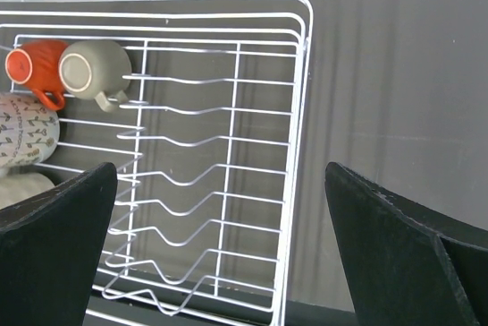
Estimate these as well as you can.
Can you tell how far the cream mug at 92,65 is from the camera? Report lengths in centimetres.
35.3 centimetres.

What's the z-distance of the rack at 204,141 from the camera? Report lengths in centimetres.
39.9 centimetres.

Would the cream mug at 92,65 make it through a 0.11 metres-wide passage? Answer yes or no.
Yes.

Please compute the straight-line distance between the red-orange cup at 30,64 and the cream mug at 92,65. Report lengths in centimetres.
7.6 centimetres.

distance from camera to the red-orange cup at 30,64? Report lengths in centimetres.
37.1 centimetres.

